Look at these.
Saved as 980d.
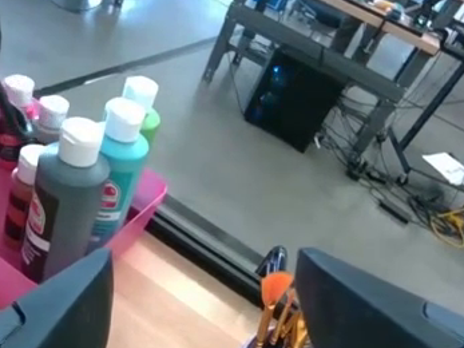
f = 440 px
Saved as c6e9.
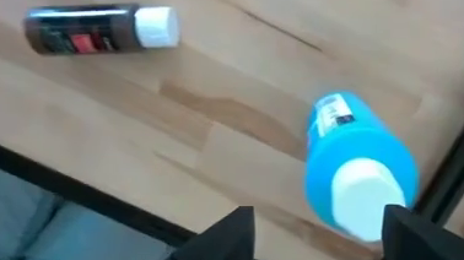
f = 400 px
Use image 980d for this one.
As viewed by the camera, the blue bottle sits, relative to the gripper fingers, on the left.
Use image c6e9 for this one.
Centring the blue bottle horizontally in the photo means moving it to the left.
